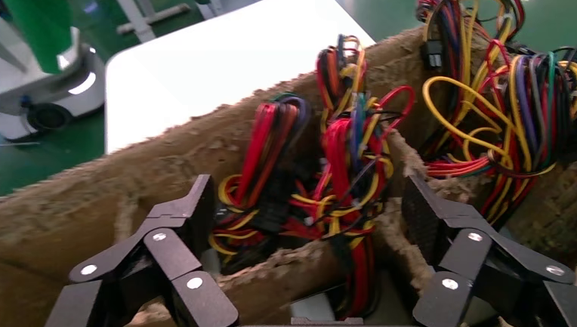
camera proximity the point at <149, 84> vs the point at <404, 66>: the point at <404, 66>
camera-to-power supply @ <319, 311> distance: 24.9 cm
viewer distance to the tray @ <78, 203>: 22.9 cm
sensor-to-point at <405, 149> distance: 20.1 cm
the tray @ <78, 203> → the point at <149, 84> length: 55.8 cm
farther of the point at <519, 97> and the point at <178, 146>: the point at <178, 146>
